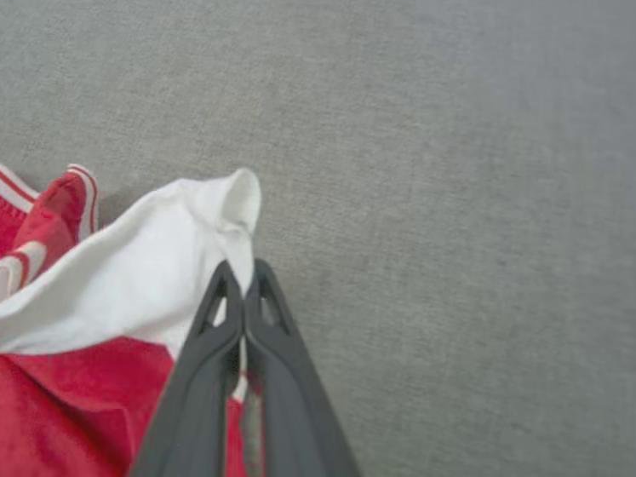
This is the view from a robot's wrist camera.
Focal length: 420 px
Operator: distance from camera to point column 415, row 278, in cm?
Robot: Around 20.5 cm.
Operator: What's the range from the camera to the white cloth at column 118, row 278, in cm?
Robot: Around 11.3 cm.
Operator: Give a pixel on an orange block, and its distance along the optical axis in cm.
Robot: I can't spot any orange block.
